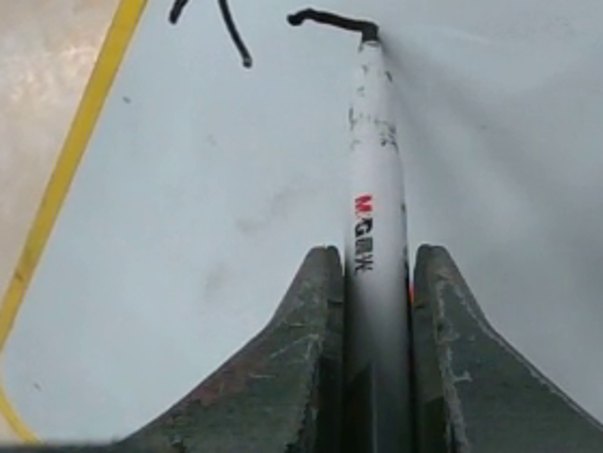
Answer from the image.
Which is at a greater distance from the camera, the surface at (470, 322) or the surface at (388, 272)?

the surface at (388, 272)

Is distance camera to the surface at (365, 341) smaller than 6 cm?

no

What's the depth of the surface at (220, 98) in this frame in centimetres?

approx. 21.5 cm

How far back from the lens is the surface at (367, 72) in centimetres?

approx. 17.2 cm

Please tell me the depth of the surface at (285, 275) as seen from the camera. Answer in centimetres.

approx. 22.9 cm

In this image, is the surface at (528, 147) over 30 cm away from the camera?

no

Measure how far the surface at (220, 98) and the surface at (367, 72) are from each other. Answer in centimetres.

approx. 5.2 cm

